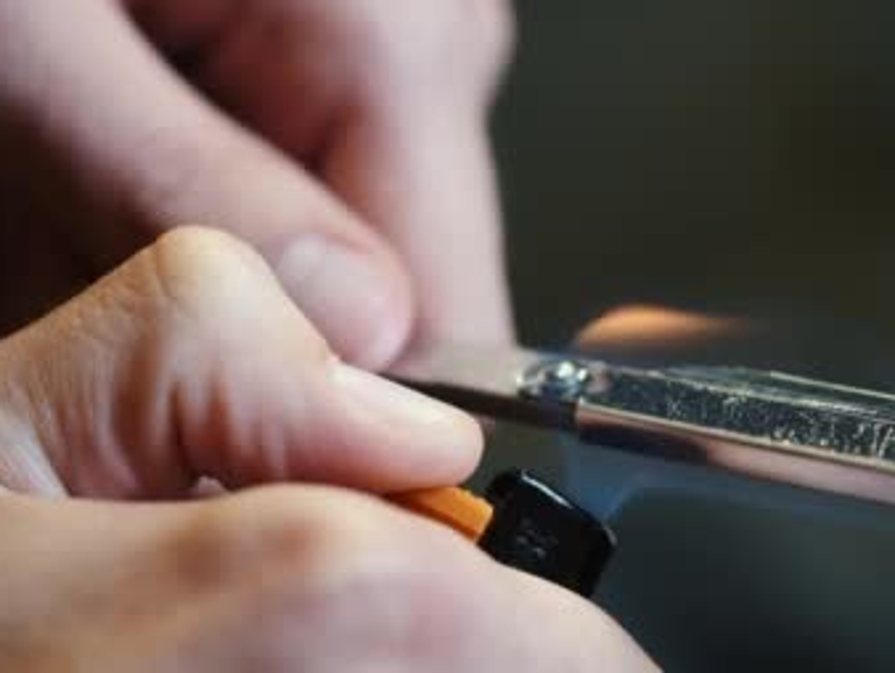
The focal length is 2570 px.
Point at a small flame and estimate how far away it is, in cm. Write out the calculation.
Position in the image: (655, 332)
Opposite edges: (578, 335), (748, 327)
Span in the image = √((748 − 578)² + (335 − 327)²) = 170 px
Real span ≈ 1.8 cm
Depth = focal length × real span ÷ span in the image = 2570 × 1.8 ÷ 170 = 27.2 cm
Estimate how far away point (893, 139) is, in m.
0.366
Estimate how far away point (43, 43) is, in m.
0.272
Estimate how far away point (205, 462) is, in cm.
22.6
